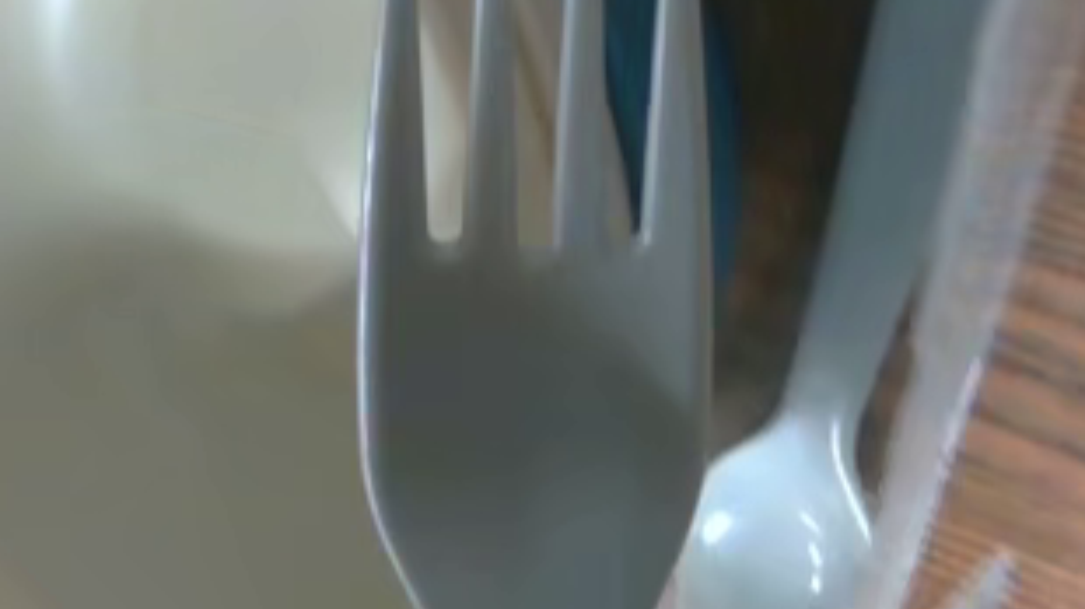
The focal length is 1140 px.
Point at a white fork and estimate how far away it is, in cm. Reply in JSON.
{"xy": [537, 351], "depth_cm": 8.5}
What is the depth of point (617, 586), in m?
0.085
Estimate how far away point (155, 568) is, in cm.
19.7
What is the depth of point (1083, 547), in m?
0.176
